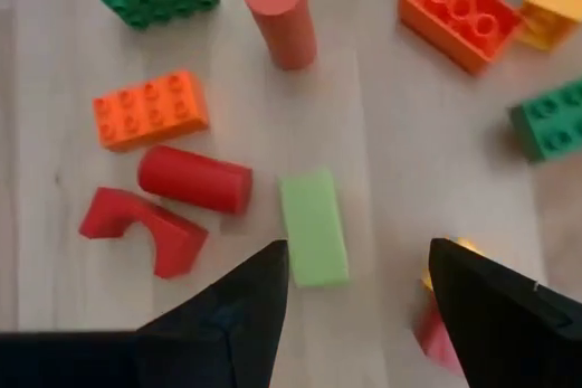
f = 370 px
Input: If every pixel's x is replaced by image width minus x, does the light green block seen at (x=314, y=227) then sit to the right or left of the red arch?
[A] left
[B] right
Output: [A]
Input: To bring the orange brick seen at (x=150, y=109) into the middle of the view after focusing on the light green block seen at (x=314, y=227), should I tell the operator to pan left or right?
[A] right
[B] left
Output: [B]
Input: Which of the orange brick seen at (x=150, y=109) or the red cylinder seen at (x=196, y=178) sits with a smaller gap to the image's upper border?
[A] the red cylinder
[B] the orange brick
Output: [B]
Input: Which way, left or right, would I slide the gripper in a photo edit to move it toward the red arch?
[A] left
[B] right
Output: [A]
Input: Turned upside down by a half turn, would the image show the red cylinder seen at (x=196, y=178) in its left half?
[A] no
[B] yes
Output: [A]
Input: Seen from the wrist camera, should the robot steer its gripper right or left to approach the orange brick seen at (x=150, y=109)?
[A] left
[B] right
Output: [A]
